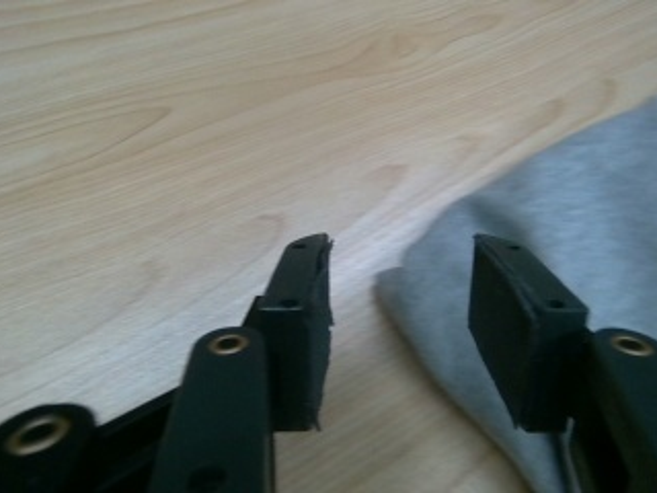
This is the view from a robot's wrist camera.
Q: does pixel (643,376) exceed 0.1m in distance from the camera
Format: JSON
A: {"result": false}
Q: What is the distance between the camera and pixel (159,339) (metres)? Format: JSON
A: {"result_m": 0.135}
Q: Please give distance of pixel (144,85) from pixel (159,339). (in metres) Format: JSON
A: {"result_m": 0.105}
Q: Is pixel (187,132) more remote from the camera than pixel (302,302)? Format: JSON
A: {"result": true}
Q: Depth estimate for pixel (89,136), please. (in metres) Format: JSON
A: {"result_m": 0.168}
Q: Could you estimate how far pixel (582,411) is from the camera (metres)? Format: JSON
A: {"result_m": 0.069}
